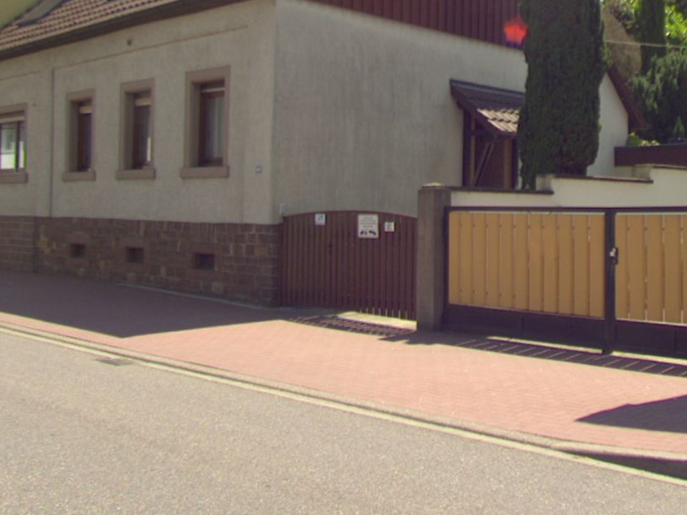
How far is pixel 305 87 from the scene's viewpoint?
13.6 m

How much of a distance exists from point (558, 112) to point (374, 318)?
13.1 ft

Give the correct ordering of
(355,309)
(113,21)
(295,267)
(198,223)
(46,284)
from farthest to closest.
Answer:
(46,284) → (113,21) → (198,223) → (295,267) → (355,309)

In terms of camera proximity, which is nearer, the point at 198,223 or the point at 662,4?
the point at 198,223

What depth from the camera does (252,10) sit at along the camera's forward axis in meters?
13.5

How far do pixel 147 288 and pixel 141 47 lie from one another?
4053mm

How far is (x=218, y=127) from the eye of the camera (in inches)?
610

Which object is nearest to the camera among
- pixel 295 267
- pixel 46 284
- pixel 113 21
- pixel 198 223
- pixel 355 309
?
pixel 355 309

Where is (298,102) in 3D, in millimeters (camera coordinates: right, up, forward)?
(-645, 2262, 13515)

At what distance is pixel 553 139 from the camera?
1268 cm

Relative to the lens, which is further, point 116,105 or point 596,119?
point 116,105

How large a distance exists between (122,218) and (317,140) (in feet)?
15.3

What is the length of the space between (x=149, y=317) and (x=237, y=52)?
4.11 metres

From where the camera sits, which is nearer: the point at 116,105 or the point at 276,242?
the point at 276,242

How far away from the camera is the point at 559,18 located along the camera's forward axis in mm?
12590

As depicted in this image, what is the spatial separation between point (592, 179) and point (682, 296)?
4.53 metres

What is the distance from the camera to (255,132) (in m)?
13.5

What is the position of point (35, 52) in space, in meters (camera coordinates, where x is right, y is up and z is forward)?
(-6.19, 4.09, 18.91)

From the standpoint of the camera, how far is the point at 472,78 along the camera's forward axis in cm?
1610

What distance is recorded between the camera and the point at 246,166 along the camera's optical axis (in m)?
13.7

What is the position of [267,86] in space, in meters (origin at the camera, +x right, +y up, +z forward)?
(-1.10, 2.45, 13.29)

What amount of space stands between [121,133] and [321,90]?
15.1ft

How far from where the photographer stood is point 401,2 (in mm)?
14767
